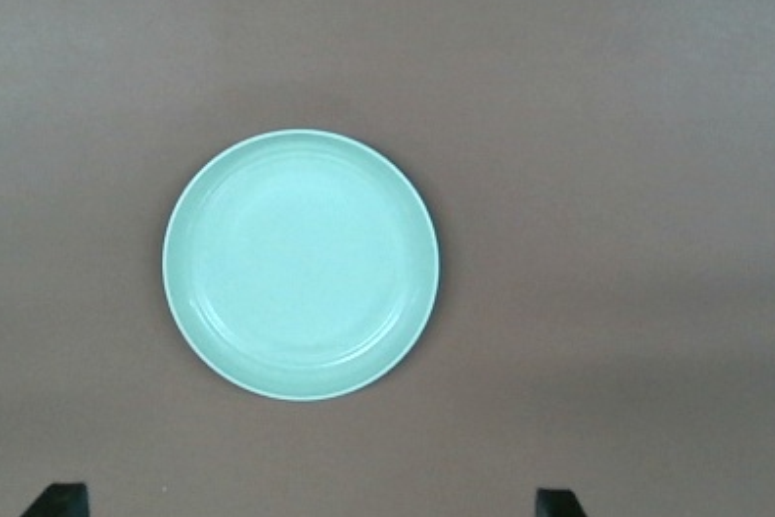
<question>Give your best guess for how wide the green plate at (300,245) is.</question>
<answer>19.8 centimeters</answer>
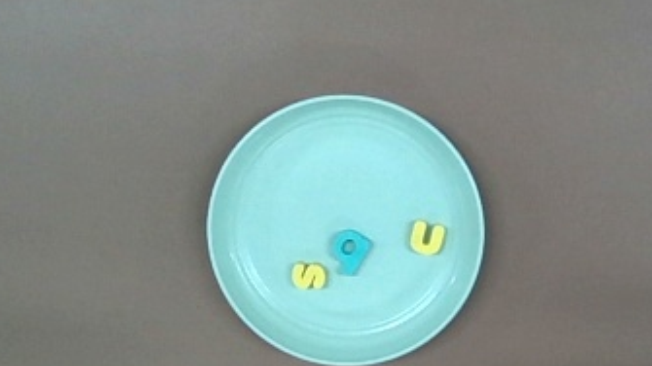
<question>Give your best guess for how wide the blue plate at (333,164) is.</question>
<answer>19.8 centimeters</answer>
